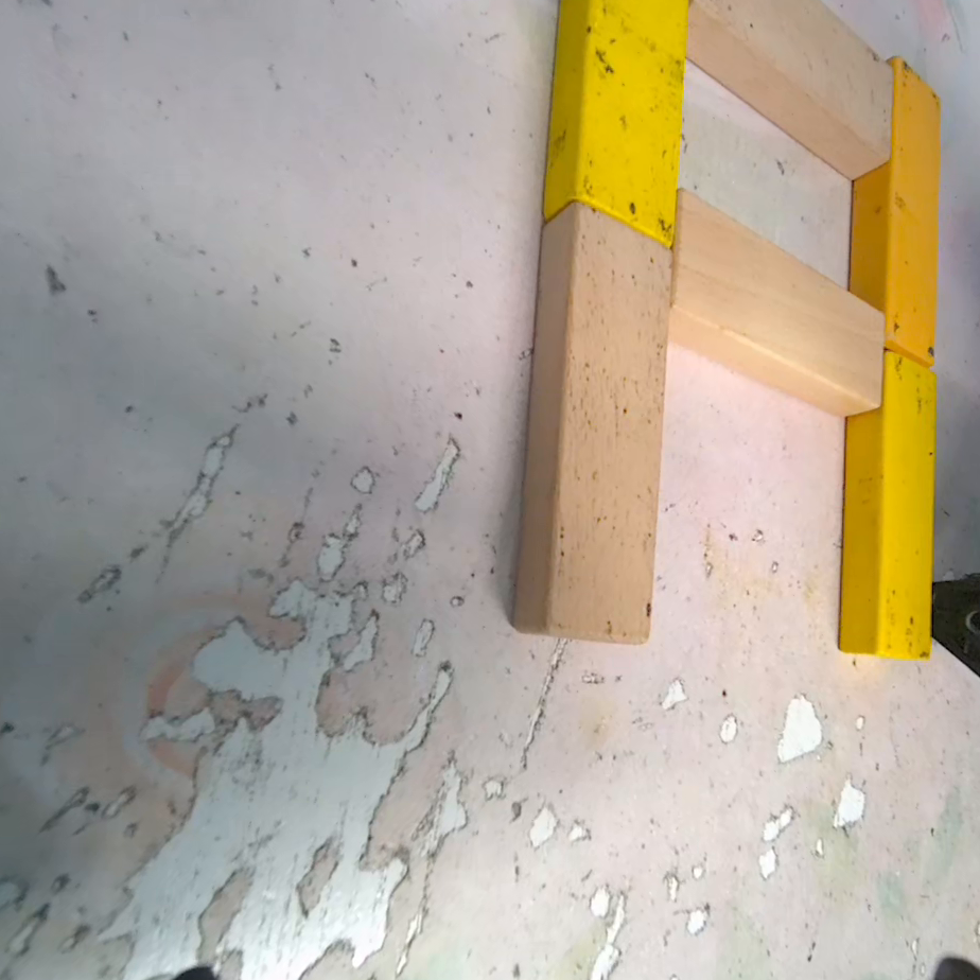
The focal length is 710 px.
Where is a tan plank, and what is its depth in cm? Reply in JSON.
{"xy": [763, 313], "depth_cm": 19.0}
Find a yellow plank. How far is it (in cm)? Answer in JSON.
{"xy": [897, 193], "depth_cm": 23.0}
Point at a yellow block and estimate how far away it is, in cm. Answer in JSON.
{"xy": [622, 30], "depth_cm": 16.5}
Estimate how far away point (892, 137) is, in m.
0.230
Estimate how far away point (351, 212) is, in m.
0.139
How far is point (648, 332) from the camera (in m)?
0.166
